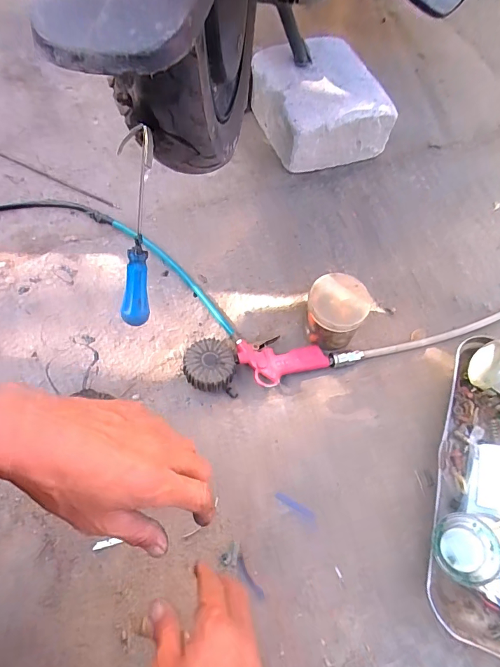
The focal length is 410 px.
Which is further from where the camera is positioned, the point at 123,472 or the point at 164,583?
the point at 164,583

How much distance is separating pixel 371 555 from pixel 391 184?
60.2 centimetres

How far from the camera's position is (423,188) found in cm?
75.0

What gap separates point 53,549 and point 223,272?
0.424 meters

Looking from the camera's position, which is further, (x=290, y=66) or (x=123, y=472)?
(x=290, y=66)

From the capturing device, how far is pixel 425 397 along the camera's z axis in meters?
0.574

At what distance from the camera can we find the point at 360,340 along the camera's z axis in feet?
1.992

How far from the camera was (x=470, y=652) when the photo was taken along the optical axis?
43.6 cm

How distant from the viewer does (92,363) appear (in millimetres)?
569

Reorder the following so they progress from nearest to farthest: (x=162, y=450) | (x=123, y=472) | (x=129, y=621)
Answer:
1. (x=123, y=472)
2. (x=162, y=450)
3. (x=129, y=621)

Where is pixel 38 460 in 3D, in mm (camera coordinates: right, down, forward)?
(-128, 77, 249)

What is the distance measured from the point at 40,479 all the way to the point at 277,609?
33.3 centimetres

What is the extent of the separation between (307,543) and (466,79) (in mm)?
978

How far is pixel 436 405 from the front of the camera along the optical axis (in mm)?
567

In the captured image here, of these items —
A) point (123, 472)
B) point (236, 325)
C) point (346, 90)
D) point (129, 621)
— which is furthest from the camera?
point (346, 90)

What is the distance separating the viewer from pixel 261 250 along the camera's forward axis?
26.33 inches

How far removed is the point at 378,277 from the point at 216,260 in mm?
260

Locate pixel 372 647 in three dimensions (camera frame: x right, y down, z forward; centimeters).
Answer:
(13.2, 33.6, 44.0)

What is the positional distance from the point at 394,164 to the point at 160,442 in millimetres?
698

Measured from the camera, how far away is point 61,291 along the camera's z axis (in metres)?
0.612

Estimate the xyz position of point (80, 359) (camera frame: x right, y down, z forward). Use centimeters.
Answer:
(-23.5, 3.5, 57.0)

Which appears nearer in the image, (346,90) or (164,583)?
(164,583)

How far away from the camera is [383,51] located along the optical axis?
1.148m
